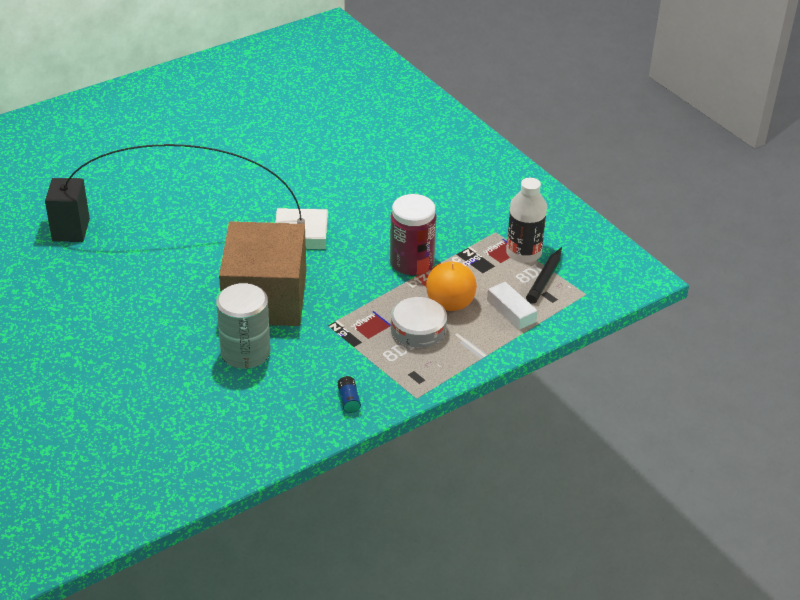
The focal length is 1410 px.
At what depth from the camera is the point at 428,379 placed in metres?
2.080

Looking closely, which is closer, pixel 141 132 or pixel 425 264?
pixel 425 264

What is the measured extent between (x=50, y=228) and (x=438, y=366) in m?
0.682

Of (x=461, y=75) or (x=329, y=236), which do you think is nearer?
(x=329, y=236)

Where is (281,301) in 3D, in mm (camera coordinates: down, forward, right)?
(2, 2129, -178)

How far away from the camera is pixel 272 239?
2.164m

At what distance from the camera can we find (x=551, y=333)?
216.2 cm

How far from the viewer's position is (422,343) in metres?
2.119

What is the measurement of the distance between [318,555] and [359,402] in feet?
2.930

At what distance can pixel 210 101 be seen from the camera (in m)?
2.621

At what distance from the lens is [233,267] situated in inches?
83.16

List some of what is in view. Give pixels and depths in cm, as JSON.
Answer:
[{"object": "battery", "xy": [349, 394], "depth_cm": 201.7}, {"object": "can", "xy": [243, 325], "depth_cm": 202.7}]

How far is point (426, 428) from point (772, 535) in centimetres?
75.9

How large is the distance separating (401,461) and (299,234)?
0.966m

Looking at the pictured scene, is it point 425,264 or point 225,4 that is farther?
point 225,4

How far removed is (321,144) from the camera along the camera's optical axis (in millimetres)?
2525

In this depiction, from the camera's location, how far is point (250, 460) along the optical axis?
1.953m

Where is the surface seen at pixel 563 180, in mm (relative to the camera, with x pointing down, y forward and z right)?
(-320, 3790, 438)
